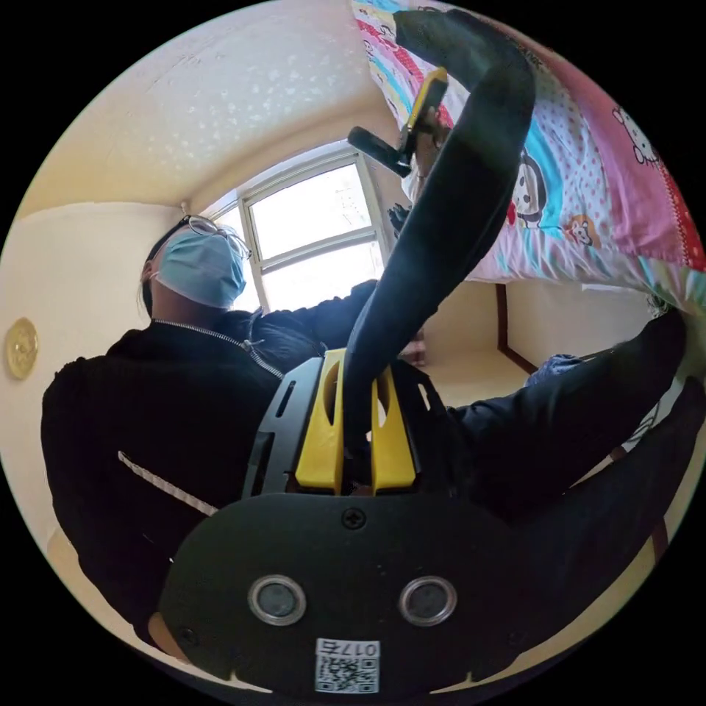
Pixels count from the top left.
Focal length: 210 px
- further back: the spot at pixel <265, 241> or the spot at pixel <382, 507>: The spot at pixel <265, 241>
- further back: the spot at pixel <383, 480> or the spot at pixel <507, 311>: The spot at pixel <507, 311>
- further back: the spot at pixel <434, 471> or the spot at pixel <442, 334>: The spot at pixel <442, 334>
- depth of the spot at pixel <437, 348>: 5.0 feet
- Euclidean distance the spot at pixel <383, 480> to the spot at pixel <437, 348>: 5.3 feet
- distance from the spot at pixel <265, 241> to the spot at pixel <442, 334>: 6.1 feet
- true distance the spot at pixel <382, 507> to the spot at pixel <507, 311>: 6.4 feet
